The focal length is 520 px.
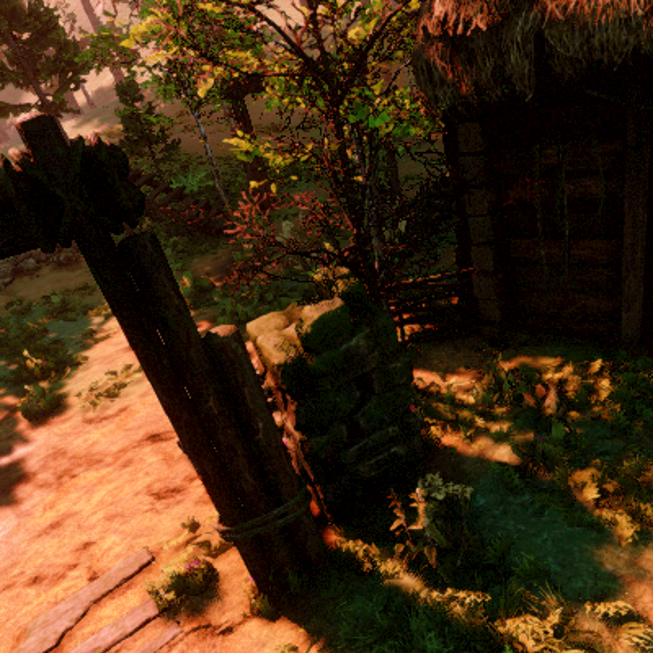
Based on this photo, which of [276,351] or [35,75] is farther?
[35,75]

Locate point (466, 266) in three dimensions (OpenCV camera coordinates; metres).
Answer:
(1.94, -0.81, 6.94)

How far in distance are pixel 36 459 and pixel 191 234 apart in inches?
332

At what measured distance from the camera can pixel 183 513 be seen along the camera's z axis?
5.66m

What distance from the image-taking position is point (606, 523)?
394 centimetres

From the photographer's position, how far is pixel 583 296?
610cm

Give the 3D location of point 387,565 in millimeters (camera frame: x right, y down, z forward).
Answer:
(529, 1984, 4248)

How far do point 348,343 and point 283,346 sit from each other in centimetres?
54

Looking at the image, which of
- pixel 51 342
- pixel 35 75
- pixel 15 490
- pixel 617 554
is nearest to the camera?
pixel 617 554

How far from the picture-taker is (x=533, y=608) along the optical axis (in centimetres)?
339

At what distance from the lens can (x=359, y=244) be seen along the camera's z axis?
5168 millimetres

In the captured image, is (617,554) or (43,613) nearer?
(617,554)

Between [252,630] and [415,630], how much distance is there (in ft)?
4.76

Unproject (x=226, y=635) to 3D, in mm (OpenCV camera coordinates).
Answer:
(-761, 2459, 4247)

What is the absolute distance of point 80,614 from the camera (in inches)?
190

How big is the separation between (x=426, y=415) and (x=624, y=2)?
14.0ft

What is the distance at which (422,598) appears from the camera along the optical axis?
3843 mm

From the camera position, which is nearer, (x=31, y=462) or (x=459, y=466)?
(x=459, y=466)

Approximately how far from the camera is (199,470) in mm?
3747

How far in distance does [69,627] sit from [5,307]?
940cm

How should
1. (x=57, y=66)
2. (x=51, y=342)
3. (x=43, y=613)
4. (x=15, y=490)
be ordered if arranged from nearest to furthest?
(x=43, y=613) < (x=15, y=490) < (x=51, y=342) < (x=57, y=66)

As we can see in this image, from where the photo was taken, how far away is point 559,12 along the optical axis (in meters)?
4.30

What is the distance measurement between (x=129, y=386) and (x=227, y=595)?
14.7 feet
